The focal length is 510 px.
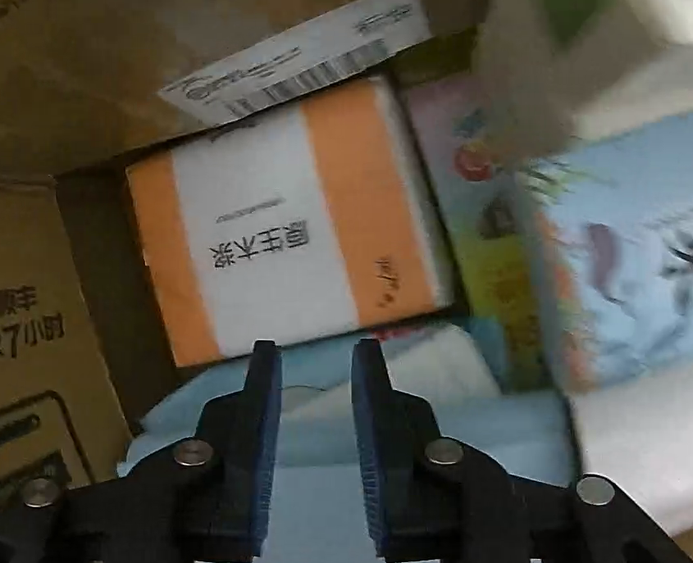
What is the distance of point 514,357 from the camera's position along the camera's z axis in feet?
0.52

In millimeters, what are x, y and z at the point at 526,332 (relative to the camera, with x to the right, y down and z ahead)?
(60, 18, 160)

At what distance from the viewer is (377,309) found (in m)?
0.17

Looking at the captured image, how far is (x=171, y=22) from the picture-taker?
96 millimetres

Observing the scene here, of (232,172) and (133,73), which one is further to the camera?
(232,172)

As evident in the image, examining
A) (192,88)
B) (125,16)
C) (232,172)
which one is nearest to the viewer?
(125,16)

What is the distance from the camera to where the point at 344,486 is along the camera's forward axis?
0.14 metres

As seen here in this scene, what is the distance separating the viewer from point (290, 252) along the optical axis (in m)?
0.17

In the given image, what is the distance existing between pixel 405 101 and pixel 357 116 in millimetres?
17

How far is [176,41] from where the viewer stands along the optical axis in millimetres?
104

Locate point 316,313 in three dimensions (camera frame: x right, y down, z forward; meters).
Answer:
(-0.010, 0.011, 0.172)

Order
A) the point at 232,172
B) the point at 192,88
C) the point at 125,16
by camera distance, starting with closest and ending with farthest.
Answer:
1. the point at 125,16
2. the point at 192,88
3. the point at 232,172

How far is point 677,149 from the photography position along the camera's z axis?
0.10 m

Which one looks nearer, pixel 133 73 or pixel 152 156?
pixel 133 73

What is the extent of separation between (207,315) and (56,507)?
0.12 metres

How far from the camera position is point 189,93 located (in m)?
0.13

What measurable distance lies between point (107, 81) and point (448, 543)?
125 mm

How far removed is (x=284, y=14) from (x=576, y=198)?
3.20 inches

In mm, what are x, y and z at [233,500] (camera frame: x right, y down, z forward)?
(-16, 33, 70)

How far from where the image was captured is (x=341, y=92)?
0.16 meters

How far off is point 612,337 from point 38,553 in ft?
0.40

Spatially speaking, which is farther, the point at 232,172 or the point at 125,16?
the point at 232,172

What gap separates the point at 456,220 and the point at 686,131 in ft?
0.27
